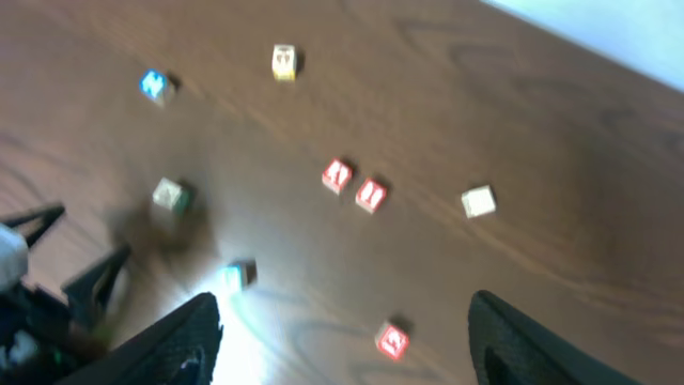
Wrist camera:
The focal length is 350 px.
Would shifting the gripper to the right, as the camera sees it, shrink its sideways misalignment with the red-faced block near 390,338?
yes
If the camera image were accidentally flipped horizontally twice, which side of the gripper would the red-faced block near 390,338 be on, right or left?
right
If you rotated this photo by 180 degrees, would the red-bordered block near 371,194 be the higher of the two, compared with the red-faced block near 390,338?
no
